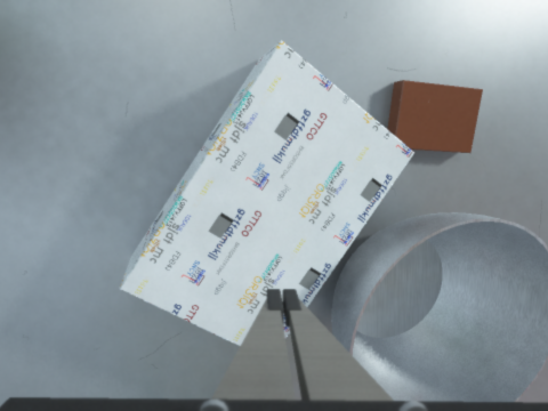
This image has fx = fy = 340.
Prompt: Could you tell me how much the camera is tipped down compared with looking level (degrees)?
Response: 70 deg

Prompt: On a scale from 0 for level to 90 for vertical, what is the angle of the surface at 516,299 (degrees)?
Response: 77 deg

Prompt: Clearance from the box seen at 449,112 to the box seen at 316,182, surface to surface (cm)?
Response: 1.3 centimetres

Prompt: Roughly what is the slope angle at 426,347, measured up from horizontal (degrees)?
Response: 58 deg

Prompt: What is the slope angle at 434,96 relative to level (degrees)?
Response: 0 deg

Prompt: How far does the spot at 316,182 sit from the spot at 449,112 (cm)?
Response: 14.0 centimetres

